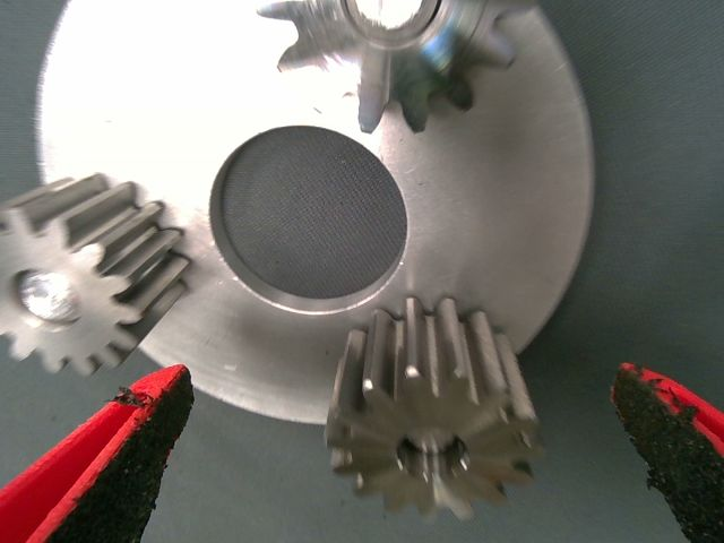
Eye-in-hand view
Does the widest shiny steel conical gear measure less than 0.09 meters from side to side? Return JSON.
=> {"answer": true}
Tell me the distance from the camera to the widest shiny steel conical gear. [m] Return JSON.
=> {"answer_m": 0.095}
